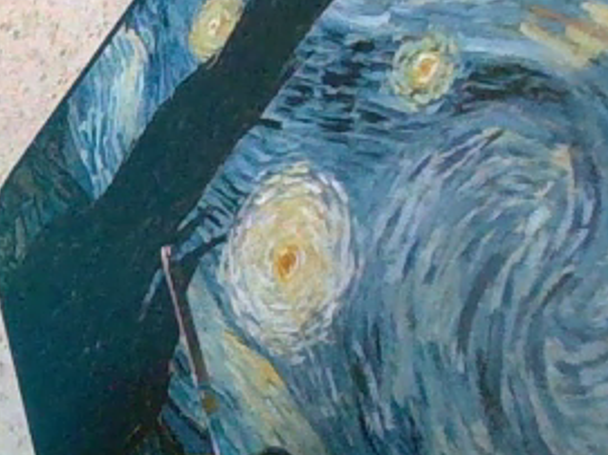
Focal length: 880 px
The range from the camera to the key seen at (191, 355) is 12 cm.
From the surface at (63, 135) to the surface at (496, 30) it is 9 cm.
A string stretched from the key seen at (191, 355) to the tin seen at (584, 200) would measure 6 cm.
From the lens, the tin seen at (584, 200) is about 9 cm away.
